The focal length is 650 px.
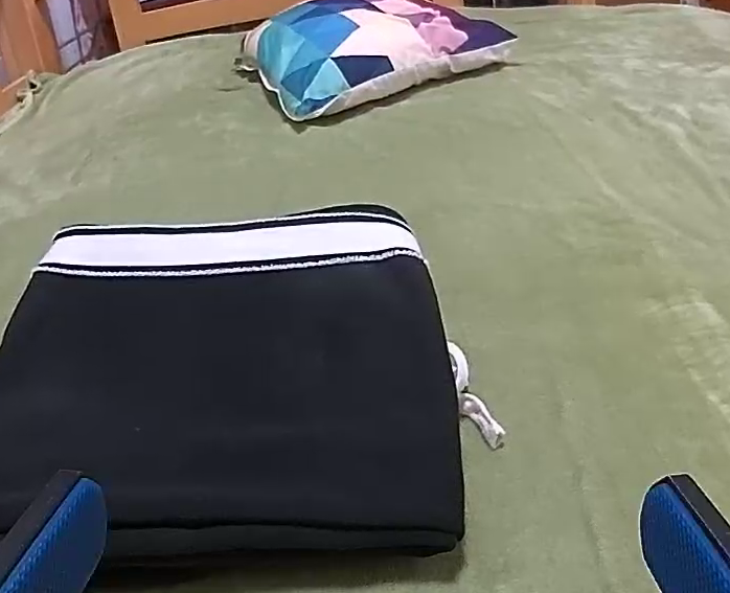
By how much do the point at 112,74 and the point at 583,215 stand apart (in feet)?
3.132

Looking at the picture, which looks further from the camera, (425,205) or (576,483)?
(425,205)

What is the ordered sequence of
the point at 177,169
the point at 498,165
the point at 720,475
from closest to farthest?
the point at 720,475
the point at 498,165
the point at 177,169

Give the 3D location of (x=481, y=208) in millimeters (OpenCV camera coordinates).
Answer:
(106, -80, 577)

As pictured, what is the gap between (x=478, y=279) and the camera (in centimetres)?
49.0

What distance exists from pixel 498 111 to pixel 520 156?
128 millimetres

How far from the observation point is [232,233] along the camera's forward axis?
45.1 centimetres

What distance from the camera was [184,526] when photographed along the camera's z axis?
284 millimetres

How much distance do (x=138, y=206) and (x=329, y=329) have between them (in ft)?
1.274

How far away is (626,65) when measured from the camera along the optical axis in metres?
0.875

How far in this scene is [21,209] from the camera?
0.726 meters

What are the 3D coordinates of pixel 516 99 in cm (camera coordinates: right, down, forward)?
(19.4, -25.3, 78.8)

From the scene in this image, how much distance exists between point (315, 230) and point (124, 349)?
0.152 metres

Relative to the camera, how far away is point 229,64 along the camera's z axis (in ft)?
3.506

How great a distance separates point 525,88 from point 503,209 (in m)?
0.335

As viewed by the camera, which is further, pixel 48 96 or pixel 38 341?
pixel 48 96

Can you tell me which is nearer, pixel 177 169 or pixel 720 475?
pixel 720 475

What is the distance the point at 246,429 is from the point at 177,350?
3.33 inches

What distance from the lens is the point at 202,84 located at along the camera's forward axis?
3.310 feet

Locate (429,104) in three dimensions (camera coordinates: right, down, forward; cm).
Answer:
(8.2, -24.7, 80.1)

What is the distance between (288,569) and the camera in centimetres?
30.7

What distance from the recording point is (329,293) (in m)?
0.398

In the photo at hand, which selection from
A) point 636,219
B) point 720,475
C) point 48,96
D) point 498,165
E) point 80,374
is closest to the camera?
point 720,475
